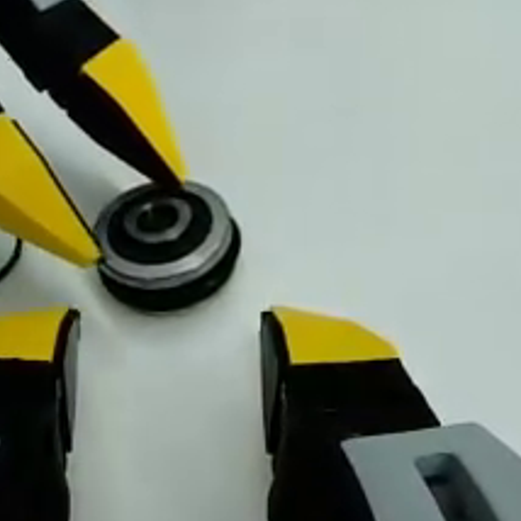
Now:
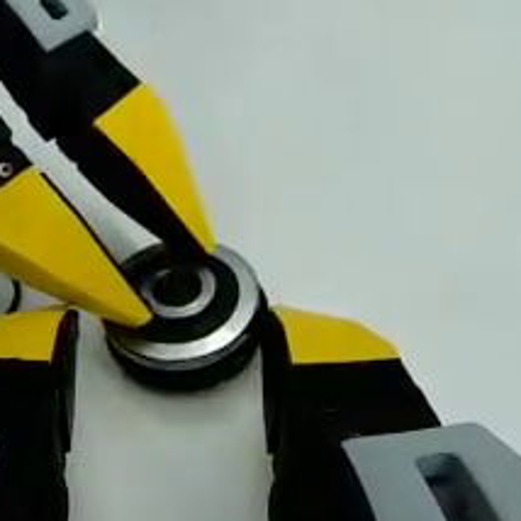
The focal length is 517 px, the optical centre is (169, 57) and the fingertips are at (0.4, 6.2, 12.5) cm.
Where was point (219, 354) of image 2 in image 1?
[194, 273]
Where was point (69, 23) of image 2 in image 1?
out of view
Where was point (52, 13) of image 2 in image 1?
out of view
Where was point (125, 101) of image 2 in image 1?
[107, 50]
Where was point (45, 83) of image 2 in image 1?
[38, 36]
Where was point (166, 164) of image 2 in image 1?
[145, 105]
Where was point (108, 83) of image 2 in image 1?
[92, 36]
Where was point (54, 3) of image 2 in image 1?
out of view
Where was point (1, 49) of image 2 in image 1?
out of view
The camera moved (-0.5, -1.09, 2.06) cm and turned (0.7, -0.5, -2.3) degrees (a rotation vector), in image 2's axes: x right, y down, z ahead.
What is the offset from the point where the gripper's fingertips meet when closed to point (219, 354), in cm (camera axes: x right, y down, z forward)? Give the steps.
Same point in image 1: (194, 273)
Lens distortion: too large to triangulate
Depth ≈ 10.7 cm
Right of the camera ≈ 1.2 cm
Down from the camera ≈ 7.0 cm
Offset = (right, down, depth) − fingertips = (1.2, 7.0, 10.7) − (0.4, 6.2, 12.5) = (0.8, 0.8, -1.8) cm
Between the fingers? yes
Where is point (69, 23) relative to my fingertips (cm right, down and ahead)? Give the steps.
Same point in image 1: out of view, so can't triangulate
Depth ≈ 14.2 cm
Right of the camera = (x − centre x) × depth / focal length = (69 − 169) × 14.2 / 517 = -2.7 cm
Down from the camera = (y − centre y) × depth / focal length = (23 − 57) × 14.2 / 517 = -0.9 cm
Offset = (right, down, depth) − fingertips = (-2.7, -0.9, 14.2) − (0.4, 6.2, 12.5) = (-3.1, -7.1, 1.7) cm
Between the fingers? no
